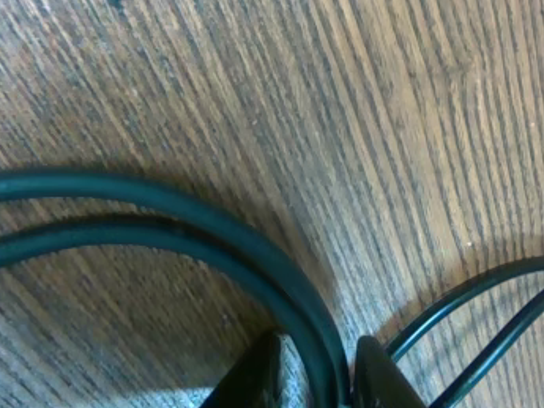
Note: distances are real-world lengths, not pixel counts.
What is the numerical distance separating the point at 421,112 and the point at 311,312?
4.2cm

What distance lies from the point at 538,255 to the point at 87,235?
4.00 inches

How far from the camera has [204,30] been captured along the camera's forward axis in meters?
0.075

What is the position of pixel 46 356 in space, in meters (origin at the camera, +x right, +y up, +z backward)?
(-0.035, -0.024, -0.085)

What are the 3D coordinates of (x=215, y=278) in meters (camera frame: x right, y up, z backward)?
(-0.010, -0.013, -0.090)

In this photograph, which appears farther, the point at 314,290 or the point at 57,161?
the point at 314,290

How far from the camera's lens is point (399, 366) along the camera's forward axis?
116 mm

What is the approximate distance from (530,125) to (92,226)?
3.48 inches

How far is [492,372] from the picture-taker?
13.0 centimetres

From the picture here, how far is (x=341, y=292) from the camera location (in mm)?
102

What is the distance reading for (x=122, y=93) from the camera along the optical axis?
0.243 ft

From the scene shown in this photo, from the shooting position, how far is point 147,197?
0.076 meters

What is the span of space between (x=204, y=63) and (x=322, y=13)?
0.021m

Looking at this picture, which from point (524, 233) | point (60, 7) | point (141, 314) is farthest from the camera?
point (524, 233)

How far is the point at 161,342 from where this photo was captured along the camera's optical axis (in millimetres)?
91

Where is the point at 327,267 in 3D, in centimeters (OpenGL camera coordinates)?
(1.1, -1.2, -9.8)

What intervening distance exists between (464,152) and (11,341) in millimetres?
86

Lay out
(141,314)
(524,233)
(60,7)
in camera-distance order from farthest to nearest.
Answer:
(524,233) > (141,314) > (60,7)

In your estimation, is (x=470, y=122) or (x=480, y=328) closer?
(x=470, y=122)

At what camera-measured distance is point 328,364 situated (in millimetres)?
98

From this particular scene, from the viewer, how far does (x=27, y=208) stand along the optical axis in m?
0.076
